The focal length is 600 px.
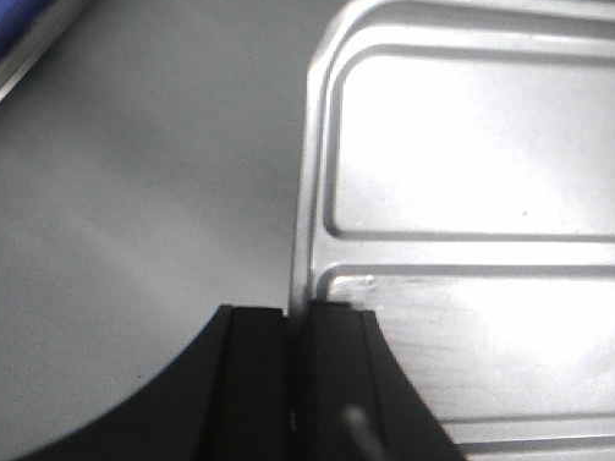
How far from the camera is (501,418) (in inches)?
5.45

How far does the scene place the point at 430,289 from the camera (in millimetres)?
136

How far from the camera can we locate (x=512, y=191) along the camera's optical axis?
5.53 inches

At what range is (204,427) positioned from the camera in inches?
2.93

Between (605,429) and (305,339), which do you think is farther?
(605,429)

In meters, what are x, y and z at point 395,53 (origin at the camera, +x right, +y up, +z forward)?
(0.018, 0.037, 0.127)

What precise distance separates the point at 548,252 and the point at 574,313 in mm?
15

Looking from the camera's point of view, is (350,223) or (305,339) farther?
(350,223)

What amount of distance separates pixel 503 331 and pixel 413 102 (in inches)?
2.23

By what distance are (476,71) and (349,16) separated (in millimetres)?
32

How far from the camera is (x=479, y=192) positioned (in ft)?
0.46

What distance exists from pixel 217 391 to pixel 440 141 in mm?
78

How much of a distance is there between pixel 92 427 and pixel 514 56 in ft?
0.36

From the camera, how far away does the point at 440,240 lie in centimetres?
13.5

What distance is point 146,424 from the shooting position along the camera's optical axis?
7.3cm

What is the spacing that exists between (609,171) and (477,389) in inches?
2.30

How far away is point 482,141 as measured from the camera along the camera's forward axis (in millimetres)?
137

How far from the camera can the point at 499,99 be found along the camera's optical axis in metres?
0.14

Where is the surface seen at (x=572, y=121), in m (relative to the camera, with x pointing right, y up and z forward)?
(0.060, 0.025, 0.139)

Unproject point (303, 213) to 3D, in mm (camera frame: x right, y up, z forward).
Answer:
(-1, 4, 124)
